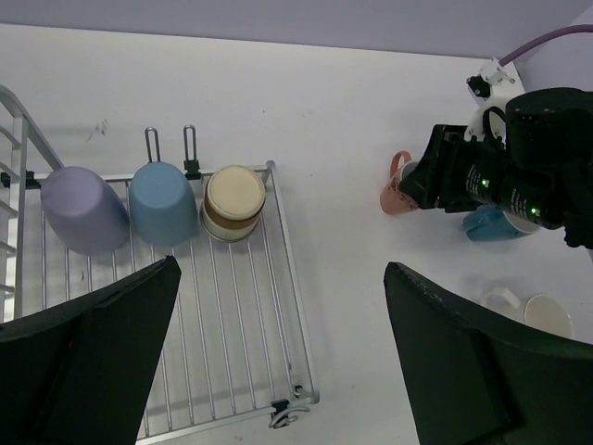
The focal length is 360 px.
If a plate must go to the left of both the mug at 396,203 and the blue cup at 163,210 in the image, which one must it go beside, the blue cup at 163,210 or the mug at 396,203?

The blue cup

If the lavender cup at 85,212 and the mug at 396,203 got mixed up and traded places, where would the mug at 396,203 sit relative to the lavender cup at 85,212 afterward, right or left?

Left

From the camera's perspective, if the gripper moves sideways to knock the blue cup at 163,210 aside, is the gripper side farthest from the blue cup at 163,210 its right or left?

Right

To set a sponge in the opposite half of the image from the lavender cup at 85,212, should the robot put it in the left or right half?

Right

